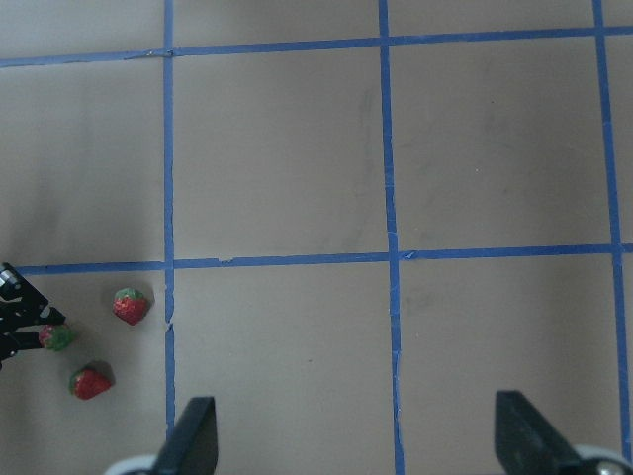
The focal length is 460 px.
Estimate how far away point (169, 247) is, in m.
0.499
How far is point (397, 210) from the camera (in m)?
0.493
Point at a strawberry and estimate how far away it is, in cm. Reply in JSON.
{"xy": [131, 306], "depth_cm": 47.1}
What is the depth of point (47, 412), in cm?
49.7
